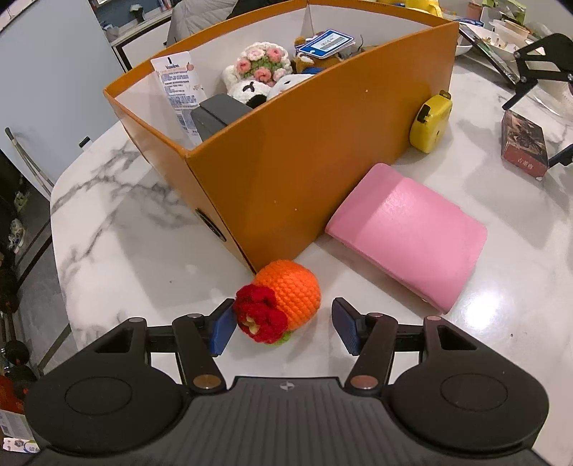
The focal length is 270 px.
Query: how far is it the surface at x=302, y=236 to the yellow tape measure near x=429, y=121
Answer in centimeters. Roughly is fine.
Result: 14cm
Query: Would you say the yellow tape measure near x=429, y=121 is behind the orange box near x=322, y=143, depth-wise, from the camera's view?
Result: Yes
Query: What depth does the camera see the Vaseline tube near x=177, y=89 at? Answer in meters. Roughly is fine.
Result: 0.22m
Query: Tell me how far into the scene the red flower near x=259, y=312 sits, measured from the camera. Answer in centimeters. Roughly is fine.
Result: 13cm
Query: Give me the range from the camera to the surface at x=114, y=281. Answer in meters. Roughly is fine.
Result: 0.21m
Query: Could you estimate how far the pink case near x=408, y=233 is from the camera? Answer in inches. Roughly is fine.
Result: 6in
